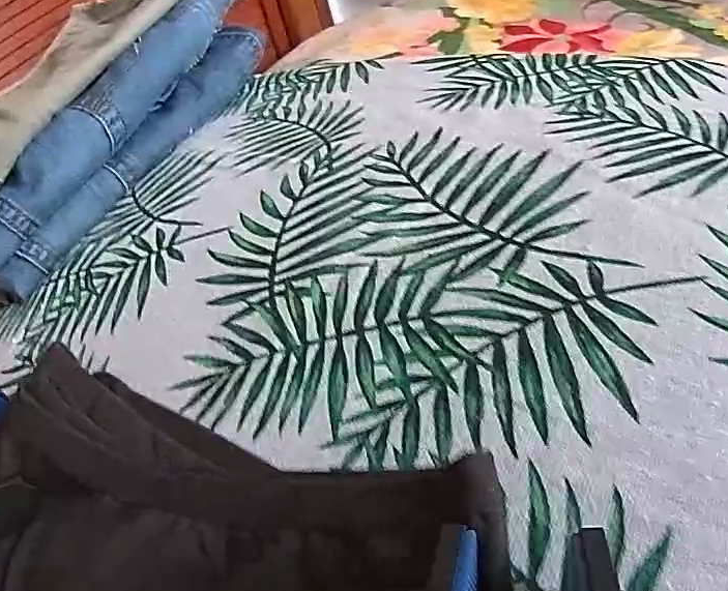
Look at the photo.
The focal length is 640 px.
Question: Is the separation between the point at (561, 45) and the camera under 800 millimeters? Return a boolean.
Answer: False

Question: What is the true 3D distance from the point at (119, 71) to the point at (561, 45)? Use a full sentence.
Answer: A string stretched from the point at (119, 71) to the point at (561, 45) would measure 939 millimeters.

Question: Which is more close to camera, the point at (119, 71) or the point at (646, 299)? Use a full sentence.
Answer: Depth-wise, of the point at (119, 71) and the point at (646, 299), the nearer is the point at (646, 299).

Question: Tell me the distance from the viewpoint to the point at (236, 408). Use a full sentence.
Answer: By my estimate, the point at (236, 408) is 216 millimeters from the camera.

